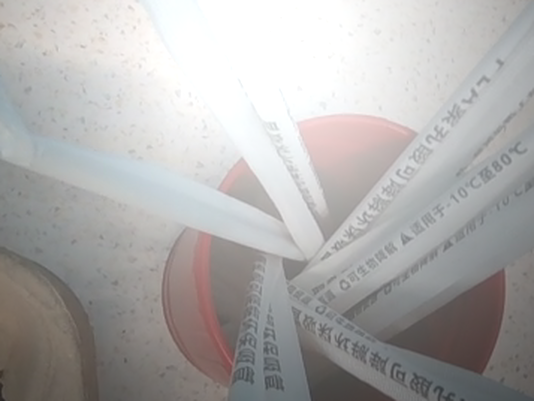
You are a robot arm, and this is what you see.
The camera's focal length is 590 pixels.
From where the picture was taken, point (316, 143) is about 7.3 inches away.
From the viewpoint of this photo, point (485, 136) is 6.5 inches away.
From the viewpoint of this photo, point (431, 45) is 12.9 inches away.
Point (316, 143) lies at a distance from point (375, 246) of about 1.5 inches.
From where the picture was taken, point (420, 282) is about 7.3 inches away.
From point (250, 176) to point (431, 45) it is 7.8 inches.
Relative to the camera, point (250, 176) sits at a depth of 6.7 inches.
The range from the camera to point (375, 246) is 7.4 inches.
